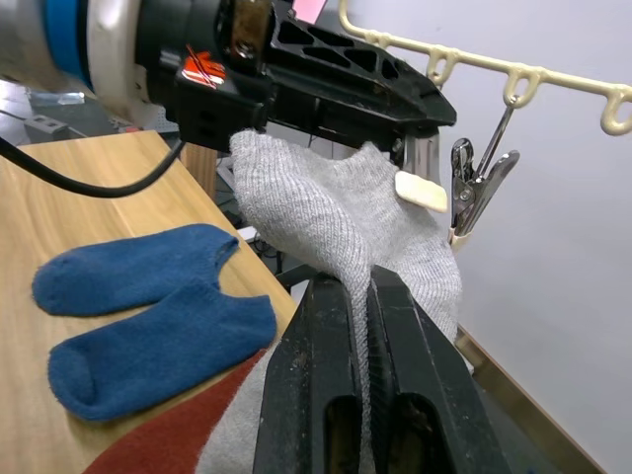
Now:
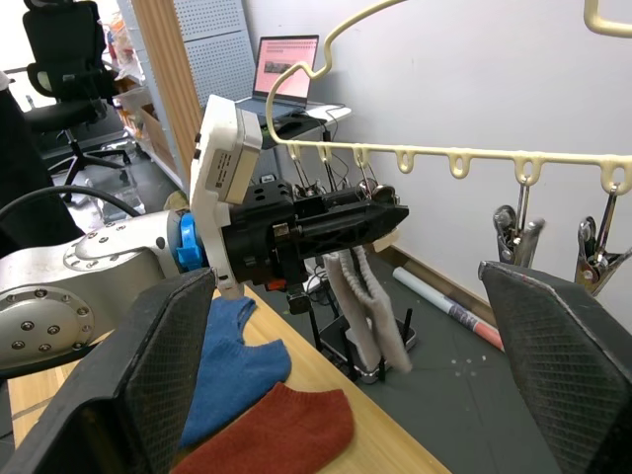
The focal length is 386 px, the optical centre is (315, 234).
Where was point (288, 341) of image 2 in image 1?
[271, 298]
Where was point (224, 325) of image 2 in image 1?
[198, 260]
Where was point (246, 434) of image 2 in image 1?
[214, 405]
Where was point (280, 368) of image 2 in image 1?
[262, 331]
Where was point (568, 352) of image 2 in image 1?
on the gripper
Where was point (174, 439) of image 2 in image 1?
on the gripper
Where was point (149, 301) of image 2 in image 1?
on the gripper
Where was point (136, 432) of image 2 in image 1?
on the gripper
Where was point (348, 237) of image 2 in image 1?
moved
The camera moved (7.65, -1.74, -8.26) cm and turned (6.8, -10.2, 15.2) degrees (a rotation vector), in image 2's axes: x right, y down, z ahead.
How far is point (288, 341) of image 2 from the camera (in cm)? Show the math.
Same point in image 1: (271, 298)
Lens distortion: small
With the camera's turn undone = (271, 298) rotated by (-6.8, 10.2, -15.2) degrees = (364, 346)
Disparity in x = 364 − 288 = 76 px
Pixels from centre = 364 − 315 = 49 px
Depth = (focal length × move right − pixels from centre × move ahead) ÷ disparity = (386 × 7.65 − 49 × (-8.26)) ÷ 76 = (2952.9 − (-404.74)) ÷ 76 = 3357.64 ÷ 76 = 44.2 cm
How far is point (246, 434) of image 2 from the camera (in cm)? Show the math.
Same point in image 1: (214, 405)
Lens distortion: small
With the camera's turn undone = (214, 405) rotated by (-6.8, 10.2, -15.2) degrees = (336, 471)
Disparity in x = 336 − 246 = 90 px
Pixels from centre = 336 − 315 = 21 px
Depth = (focal length × move right − pixels from centre × move ahead) ÷ disparity = (386 × 7.65 − 21 × (-8.26)) ÷ 90 = (2952.9 − (-173.46)) ÷ 90 = 3126.36 ÷ 90 = 34.7 cm
